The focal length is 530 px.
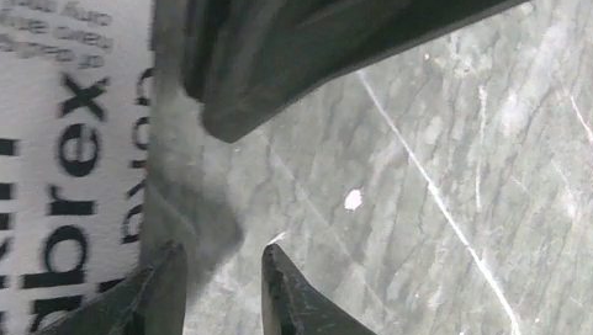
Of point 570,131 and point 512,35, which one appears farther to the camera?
point 570,131

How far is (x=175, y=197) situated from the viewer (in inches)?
5.85

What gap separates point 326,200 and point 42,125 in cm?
9.9

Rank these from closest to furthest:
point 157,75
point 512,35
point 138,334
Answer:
point 138,334 → point 157,75 → point 512,35

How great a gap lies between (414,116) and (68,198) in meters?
0.12

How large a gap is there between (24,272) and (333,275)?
107mm

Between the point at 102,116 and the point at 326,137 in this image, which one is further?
the point at 326,137

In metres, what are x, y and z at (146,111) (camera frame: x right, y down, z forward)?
(-0.032, -0.012, 0.111)

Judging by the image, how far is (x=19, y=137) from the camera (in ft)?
0.30

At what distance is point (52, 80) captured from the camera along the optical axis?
96mm

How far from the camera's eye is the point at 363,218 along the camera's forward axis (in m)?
0.18

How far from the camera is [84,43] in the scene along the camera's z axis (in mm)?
100

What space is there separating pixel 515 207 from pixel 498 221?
0.01 metres

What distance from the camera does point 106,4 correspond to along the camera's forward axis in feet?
0.34

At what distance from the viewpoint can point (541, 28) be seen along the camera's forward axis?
0.701 ft

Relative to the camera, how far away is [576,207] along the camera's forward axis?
23.9 centimetres

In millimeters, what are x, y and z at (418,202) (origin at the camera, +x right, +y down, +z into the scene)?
(43, 13, 194)

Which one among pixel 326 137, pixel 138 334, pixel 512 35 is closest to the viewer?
pixel 138 334

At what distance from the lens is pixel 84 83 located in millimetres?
100

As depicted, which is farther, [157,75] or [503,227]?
[503,227]

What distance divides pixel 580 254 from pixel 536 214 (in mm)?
38

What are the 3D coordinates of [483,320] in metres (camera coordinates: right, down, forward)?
(0.075, 0.062, 0.220)
